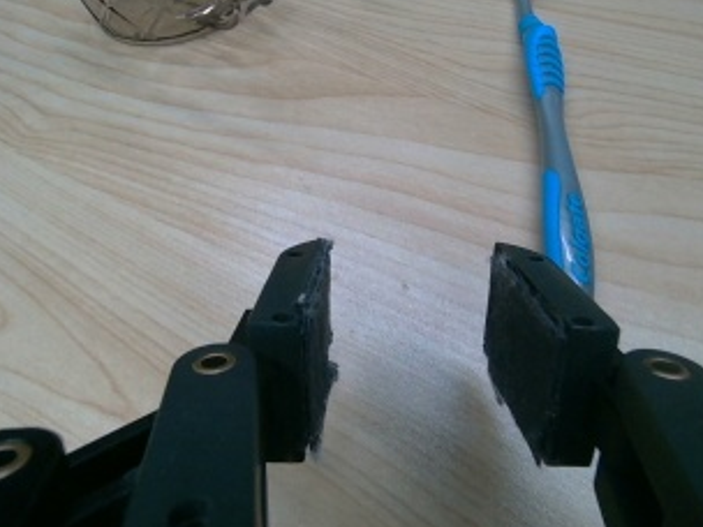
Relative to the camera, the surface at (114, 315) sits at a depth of 13.8 cm.
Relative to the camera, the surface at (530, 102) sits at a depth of 17.0 cm.
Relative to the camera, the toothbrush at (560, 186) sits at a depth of 13.7 cm.
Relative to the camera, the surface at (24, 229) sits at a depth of 15.8 cm.
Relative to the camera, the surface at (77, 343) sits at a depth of 13.5 cm.
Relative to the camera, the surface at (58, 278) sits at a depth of 14.7 cm.
